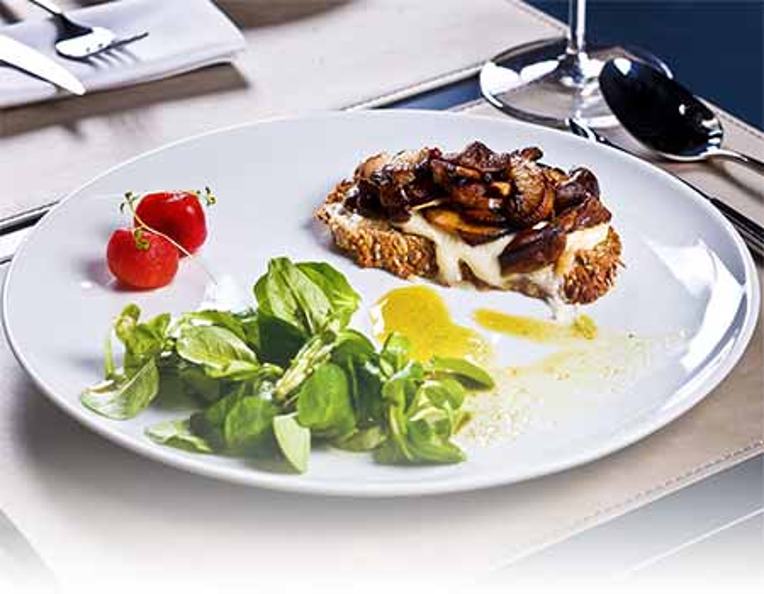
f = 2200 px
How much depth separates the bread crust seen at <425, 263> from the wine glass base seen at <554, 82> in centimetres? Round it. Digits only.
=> 16
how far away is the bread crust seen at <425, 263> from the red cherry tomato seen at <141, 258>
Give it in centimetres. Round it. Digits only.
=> 10
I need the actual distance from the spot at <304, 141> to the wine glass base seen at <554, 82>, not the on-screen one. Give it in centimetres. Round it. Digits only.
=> 14
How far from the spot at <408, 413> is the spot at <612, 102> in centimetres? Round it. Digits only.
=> 27
